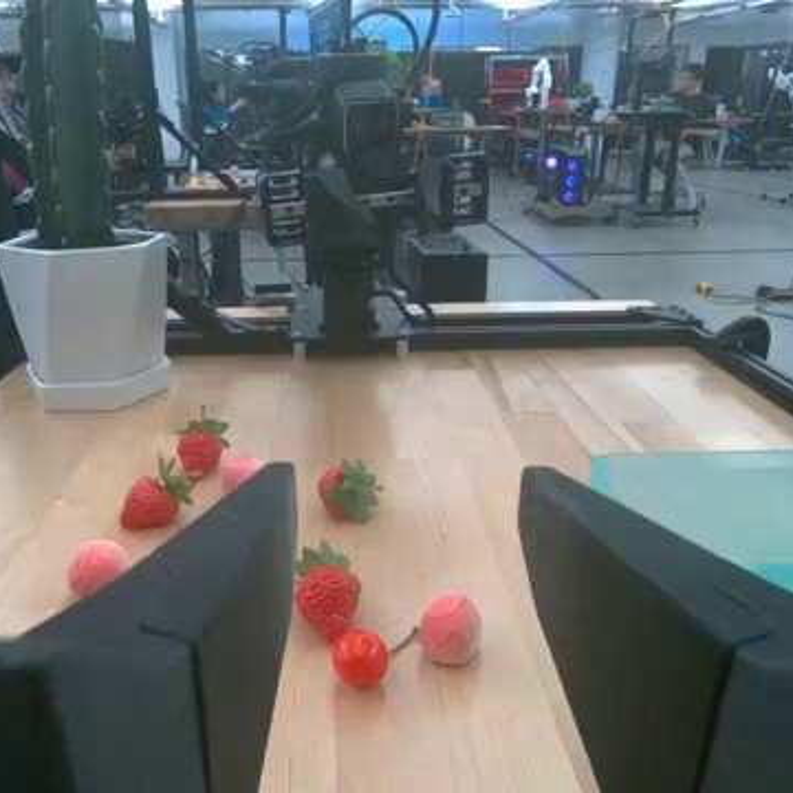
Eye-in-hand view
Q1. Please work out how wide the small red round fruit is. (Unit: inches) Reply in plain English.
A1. The small red round fruit is roughly 1.0 inches across.

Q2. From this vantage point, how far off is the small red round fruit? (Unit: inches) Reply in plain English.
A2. The small red round fruit has a depth from the camera of 12.6 inches.

